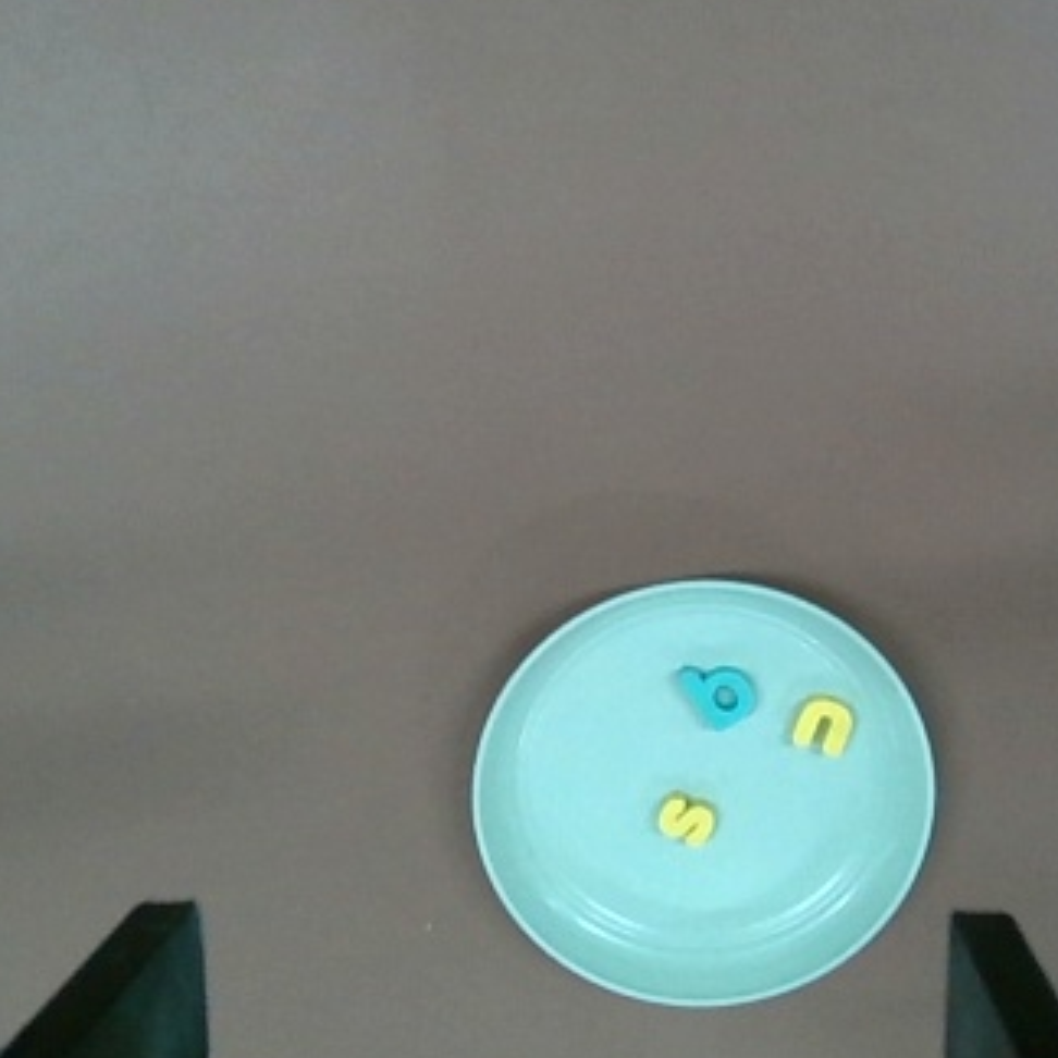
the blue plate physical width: 7.7 inches
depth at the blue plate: 22.1 inches
